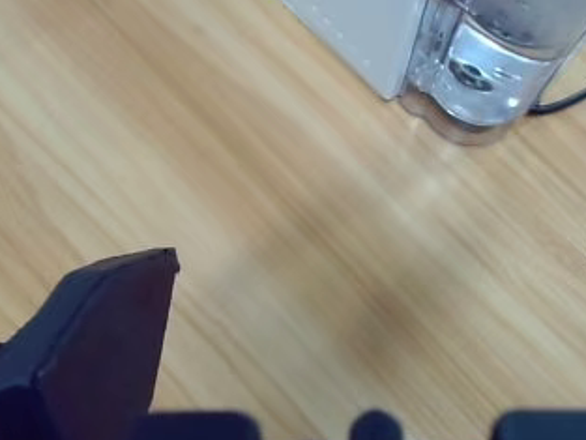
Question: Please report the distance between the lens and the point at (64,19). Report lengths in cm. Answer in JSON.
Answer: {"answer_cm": 38.1}

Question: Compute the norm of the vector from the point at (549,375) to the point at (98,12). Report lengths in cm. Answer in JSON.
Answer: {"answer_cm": 35.3}

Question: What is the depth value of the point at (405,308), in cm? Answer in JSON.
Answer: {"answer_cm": 31.1}

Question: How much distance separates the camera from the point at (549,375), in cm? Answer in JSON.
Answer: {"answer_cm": 29.5}

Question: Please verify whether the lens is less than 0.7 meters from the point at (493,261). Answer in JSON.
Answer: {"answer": true}

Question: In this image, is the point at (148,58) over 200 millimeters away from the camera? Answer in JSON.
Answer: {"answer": true}

